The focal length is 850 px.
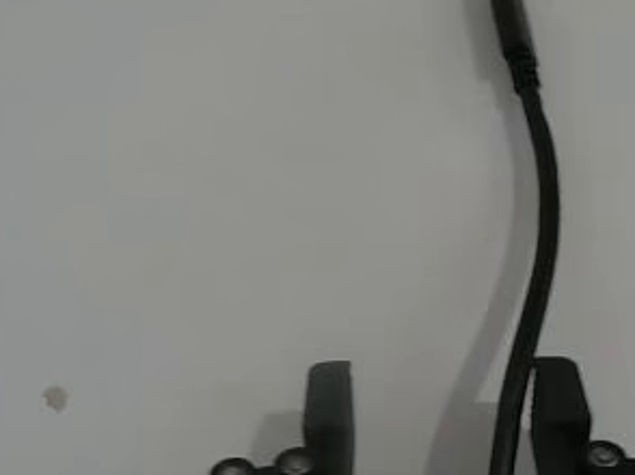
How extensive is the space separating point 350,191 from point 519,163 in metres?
0.05

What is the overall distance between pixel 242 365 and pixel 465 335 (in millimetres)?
56

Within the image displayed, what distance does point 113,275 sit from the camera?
0.712 ft

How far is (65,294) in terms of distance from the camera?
213mm

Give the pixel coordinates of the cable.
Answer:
(543,195)

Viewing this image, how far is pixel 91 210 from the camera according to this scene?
0.23 meters

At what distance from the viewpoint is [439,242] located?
227 millimetres

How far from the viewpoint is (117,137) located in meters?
0.24

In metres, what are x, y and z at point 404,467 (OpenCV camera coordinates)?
(0.020, 0.053, 0.191)

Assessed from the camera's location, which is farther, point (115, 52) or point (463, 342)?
point (115, 52)

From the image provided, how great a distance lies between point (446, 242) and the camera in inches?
8.94

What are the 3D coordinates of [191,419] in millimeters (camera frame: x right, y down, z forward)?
(-29, 42, 196)

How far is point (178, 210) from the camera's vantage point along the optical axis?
0.752 feet

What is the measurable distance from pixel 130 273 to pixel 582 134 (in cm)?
13.3

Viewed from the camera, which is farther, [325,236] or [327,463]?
[325,236]

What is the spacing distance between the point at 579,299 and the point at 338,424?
0.09 metres

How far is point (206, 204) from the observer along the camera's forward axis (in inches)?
9.09

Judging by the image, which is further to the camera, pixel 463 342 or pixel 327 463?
pixel 463 342
